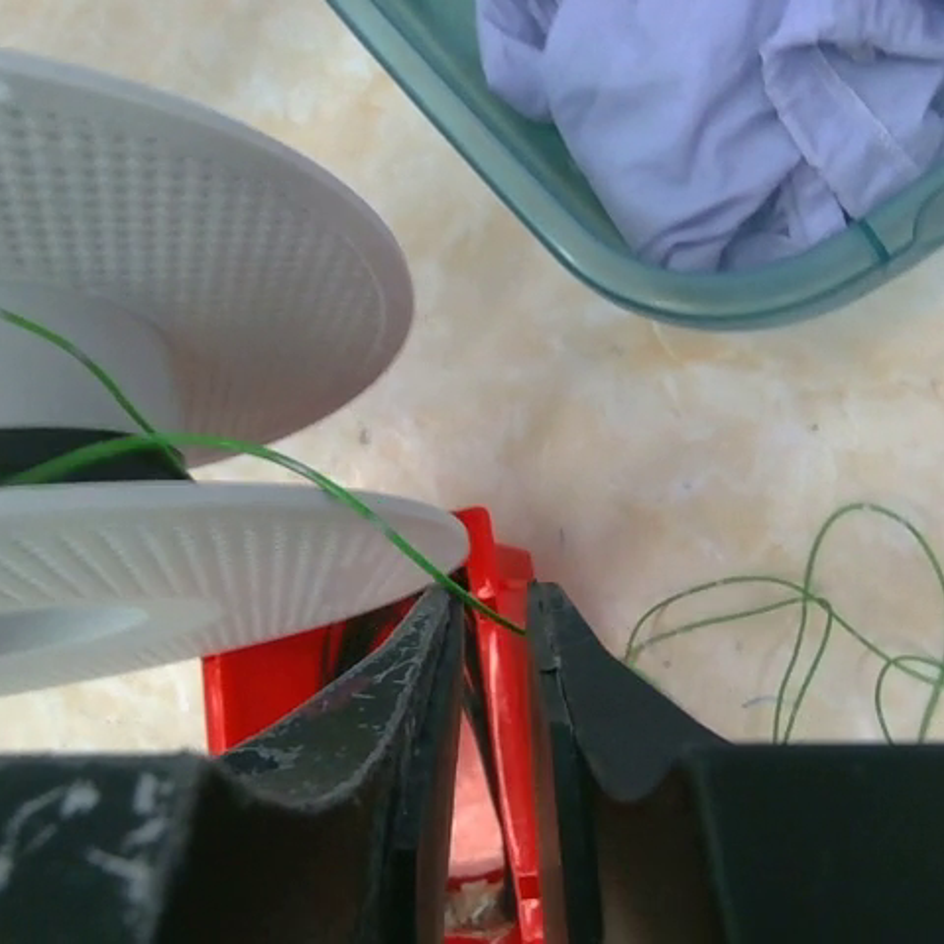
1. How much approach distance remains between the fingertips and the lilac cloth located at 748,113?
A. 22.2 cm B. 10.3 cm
A. 22.2 cm
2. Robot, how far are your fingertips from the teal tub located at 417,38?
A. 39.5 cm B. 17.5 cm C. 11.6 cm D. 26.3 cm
D. 26.3 cm
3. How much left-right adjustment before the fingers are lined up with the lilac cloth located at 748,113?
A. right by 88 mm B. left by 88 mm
A. right by 88 mm
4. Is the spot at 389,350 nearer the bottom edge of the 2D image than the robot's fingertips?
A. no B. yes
A. no
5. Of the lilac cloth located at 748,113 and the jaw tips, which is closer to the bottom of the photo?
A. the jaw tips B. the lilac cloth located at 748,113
A. the jaw tips
